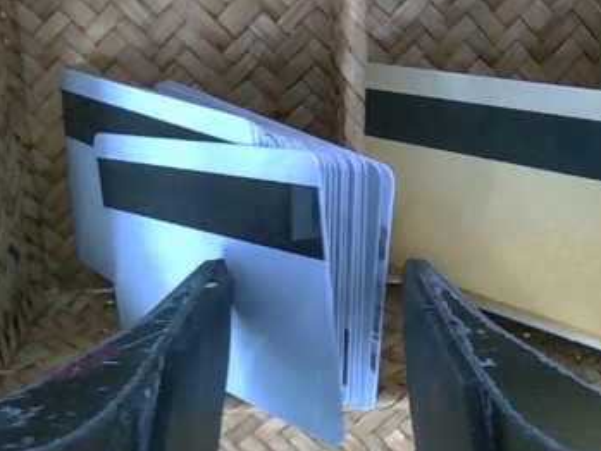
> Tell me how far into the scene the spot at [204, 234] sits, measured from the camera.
Estimated at 15 cm.
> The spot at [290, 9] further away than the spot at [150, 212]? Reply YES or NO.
YES
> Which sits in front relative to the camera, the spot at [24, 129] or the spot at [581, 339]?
The spot at [581, 339] is nearer.
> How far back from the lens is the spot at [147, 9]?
Around 19 cm.
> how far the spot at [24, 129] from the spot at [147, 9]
That's roughly 4 cm.
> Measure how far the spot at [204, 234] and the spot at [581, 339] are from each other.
My estimate is 9 cm.
